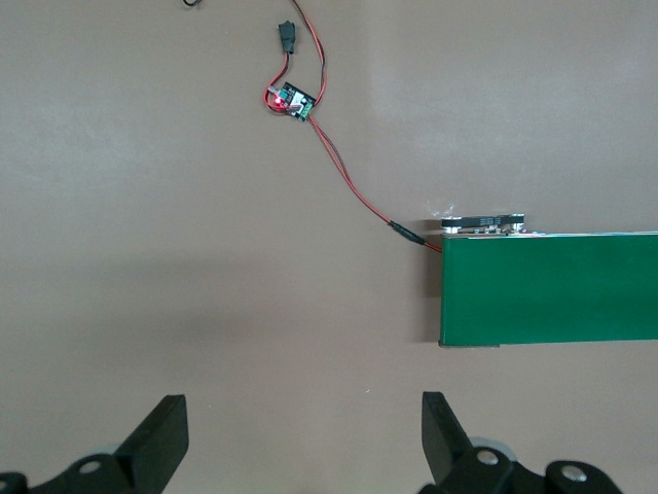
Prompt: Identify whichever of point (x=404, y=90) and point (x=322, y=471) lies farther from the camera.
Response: point (x=322, y=471)

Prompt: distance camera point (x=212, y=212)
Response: around 0.581 m

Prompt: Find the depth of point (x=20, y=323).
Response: around 0.605 m

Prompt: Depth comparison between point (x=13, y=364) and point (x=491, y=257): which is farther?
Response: point (x=13, y=364)

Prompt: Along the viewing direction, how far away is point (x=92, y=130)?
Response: around 0.559 m

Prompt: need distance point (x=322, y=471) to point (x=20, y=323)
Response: around 0.529 m

